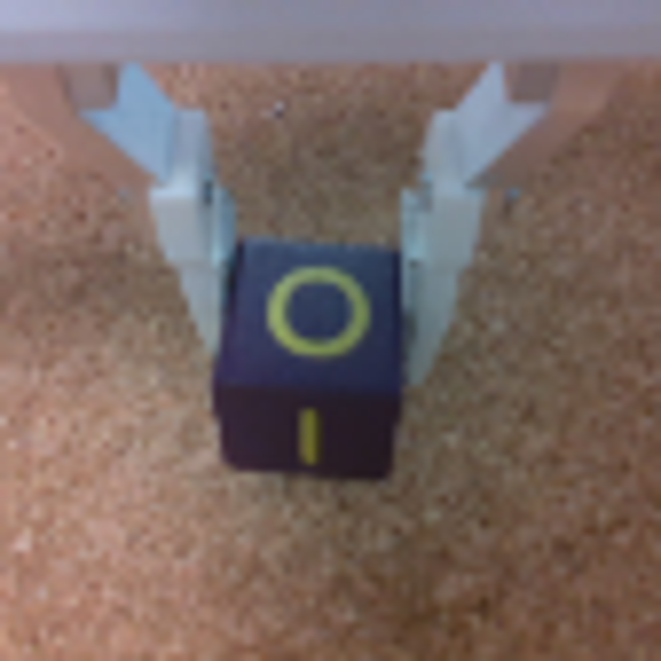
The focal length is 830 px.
Q1. Which is nearest the camera out of the spot at x=554, y=594 and the spot at x=137, y=428?
A1. spot at x=554, y=594

Q2. What distance separates the spot at x=216, y=601 from the camera (cm)? A rough figure will do.
A2. 19

Q3. Quick one: depth of the brown cork table at x=98, y=491 (cm)? A rough figure will do.
A3. 21

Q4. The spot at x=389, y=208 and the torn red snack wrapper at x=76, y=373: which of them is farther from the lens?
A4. Can't see any torn red snack wrapper.

